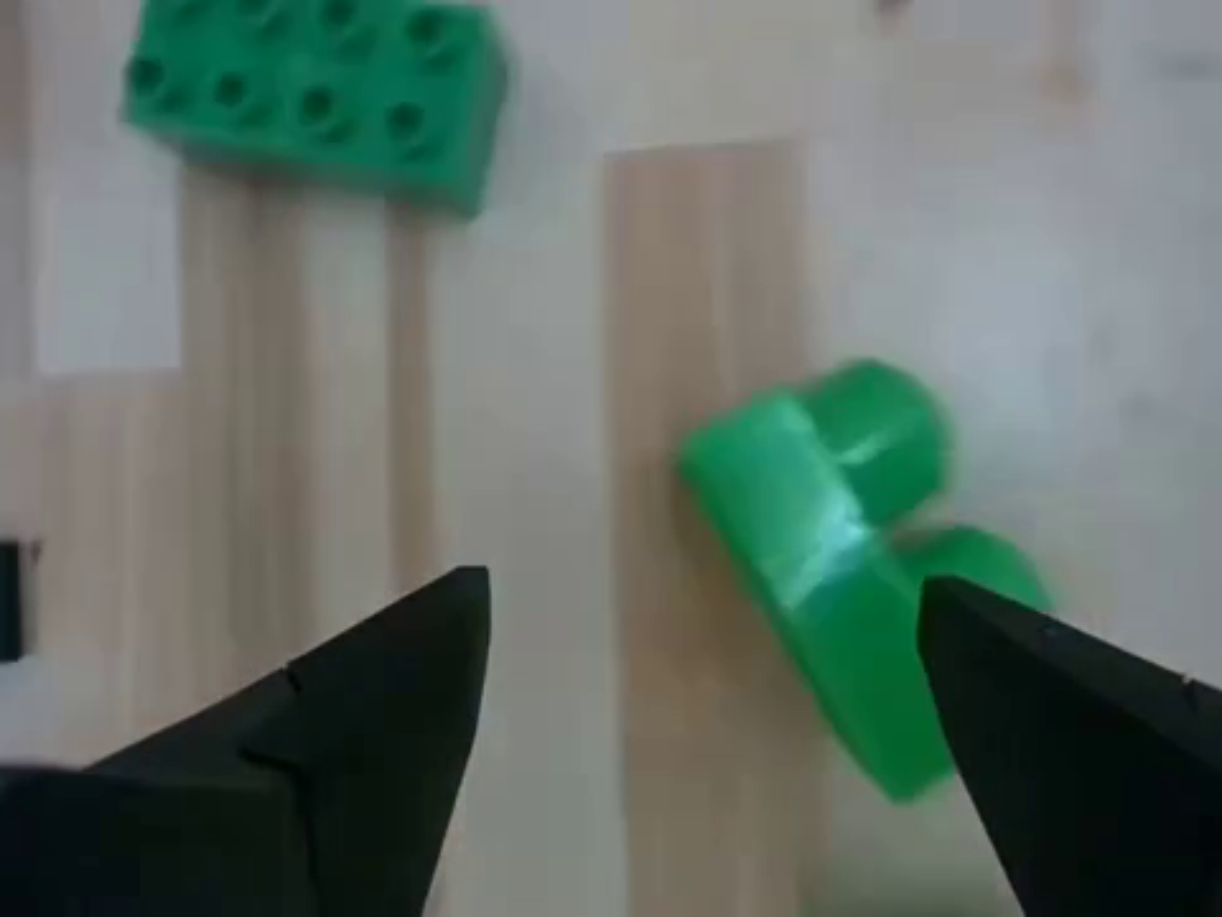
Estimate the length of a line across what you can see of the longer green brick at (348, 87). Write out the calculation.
Actual size ≈ 6.6 cm
Endpoints: (133, 44), (497, 118)
Size in pixels = √((497 − 133)² + (118 − 44)²) = 371 px
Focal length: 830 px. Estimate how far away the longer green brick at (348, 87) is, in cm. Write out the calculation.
Distance from the camera = focal length × actual size ÷ size in pixels = 830 × 6.6 ÷ 371 = 14.8 cm
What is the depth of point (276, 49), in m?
0.145
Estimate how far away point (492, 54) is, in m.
0.151
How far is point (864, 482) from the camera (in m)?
0.133
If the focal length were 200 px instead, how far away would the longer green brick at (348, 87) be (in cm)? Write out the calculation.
Distance from the camera = focal length × actual size ÷ size in pixels = 200 × 6.6 ÷ 371 = 3.6 cm
